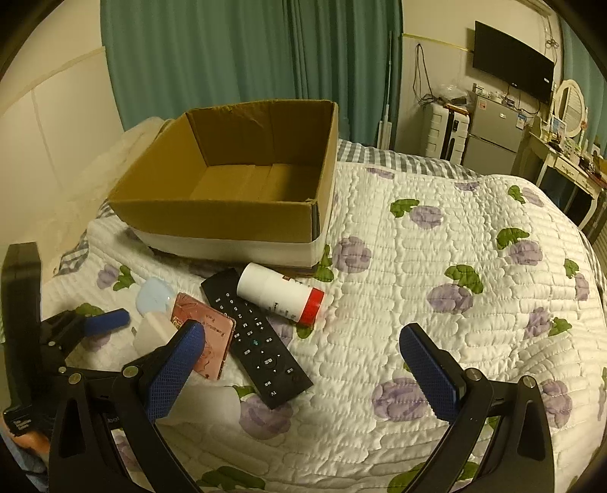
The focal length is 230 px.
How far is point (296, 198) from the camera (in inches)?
11.88

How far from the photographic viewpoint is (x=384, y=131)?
175.9 cm

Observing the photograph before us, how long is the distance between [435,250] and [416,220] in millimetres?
48

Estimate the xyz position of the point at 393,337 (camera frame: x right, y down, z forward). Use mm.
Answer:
(82, 75, 193)

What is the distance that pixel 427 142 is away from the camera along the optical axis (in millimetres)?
1298

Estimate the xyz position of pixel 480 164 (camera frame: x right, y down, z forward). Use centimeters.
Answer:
(121.8, -62.7, 118.5)

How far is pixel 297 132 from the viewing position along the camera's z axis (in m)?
0.286

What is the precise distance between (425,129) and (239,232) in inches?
68.91

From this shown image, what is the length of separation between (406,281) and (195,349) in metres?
0.205

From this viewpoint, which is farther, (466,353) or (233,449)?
(466,353)

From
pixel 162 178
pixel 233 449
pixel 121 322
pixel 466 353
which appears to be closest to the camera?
pixel 233 449

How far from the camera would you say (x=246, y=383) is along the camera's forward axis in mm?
181

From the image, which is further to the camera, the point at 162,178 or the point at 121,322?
the point at 162,178

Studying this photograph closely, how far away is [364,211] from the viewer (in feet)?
0.931

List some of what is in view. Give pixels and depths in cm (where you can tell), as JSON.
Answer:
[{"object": "bed", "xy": [436, 265], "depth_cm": 22.5}, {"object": "red cap", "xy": [312, 306], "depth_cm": 19.8}, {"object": "black remote", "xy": [258, 341], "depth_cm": 19.6}, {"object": "open cardboard box", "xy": [213, 216], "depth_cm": 16.7}, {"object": "fridge", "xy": [489, 132]}, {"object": "cream duvet", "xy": [76, 189]}]

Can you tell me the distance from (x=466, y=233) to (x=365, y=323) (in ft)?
0.557

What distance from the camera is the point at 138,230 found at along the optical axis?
0.204m

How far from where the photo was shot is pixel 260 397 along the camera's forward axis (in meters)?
0.171
